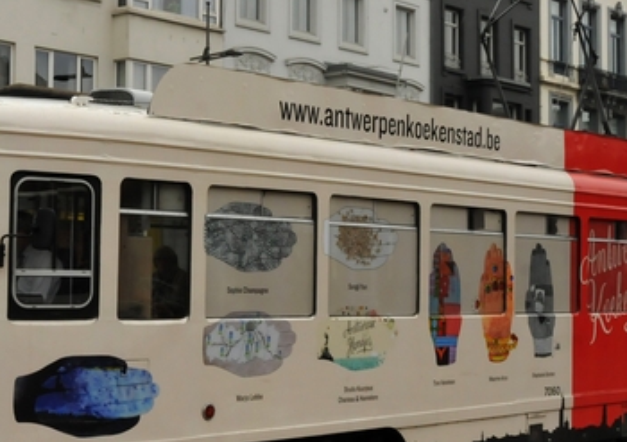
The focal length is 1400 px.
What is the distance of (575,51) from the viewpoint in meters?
45.1

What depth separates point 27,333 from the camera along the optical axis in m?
8.14

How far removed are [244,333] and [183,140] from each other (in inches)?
53.2

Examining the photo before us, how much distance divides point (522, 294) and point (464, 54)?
93.4 ft

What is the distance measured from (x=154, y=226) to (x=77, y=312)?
82cm

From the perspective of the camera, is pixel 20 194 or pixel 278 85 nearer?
pixel 20 194

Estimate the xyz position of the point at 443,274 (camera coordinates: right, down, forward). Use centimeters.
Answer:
(101, 42, 1097)

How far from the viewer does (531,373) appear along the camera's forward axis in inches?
466

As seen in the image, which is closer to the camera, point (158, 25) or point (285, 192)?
point (285, 192)

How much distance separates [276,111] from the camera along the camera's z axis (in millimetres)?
9918

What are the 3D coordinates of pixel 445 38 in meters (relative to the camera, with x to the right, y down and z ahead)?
(3.64, -5.06, 38.95)

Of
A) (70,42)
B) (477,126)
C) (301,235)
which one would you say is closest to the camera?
(301,235)

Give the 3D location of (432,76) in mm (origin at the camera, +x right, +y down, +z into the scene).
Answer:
(3248, -3958, 38384)

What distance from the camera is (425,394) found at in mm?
10684

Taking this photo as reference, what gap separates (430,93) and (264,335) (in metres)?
29.3

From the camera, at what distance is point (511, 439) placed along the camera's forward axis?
38.1ft

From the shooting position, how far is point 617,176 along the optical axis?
13.5m

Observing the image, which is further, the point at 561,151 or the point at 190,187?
the point at 561,151

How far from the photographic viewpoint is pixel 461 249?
36.7 ft

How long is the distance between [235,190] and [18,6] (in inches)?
790

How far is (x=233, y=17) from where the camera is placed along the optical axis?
106 feet

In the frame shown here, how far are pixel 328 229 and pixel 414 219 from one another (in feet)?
3.43

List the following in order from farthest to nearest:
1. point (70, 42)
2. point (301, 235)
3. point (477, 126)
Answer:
point (70, 42)
point (477, 126)
point (301, 235)
